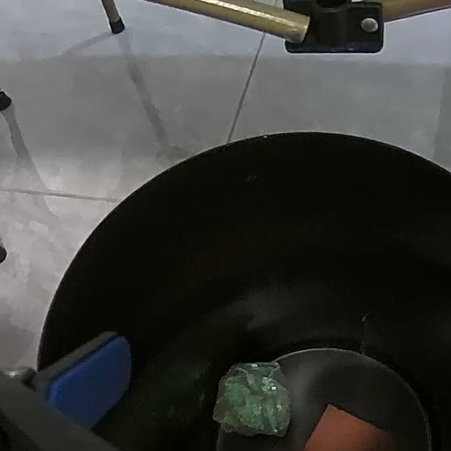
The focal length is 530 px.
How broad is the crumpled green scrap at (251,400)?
It measures about 60 mm.
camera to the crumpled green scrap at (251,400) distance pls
The depth is 399 mm.
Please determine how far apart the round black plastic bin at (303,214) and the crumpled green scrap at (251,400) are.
They're about 184 mm apart.
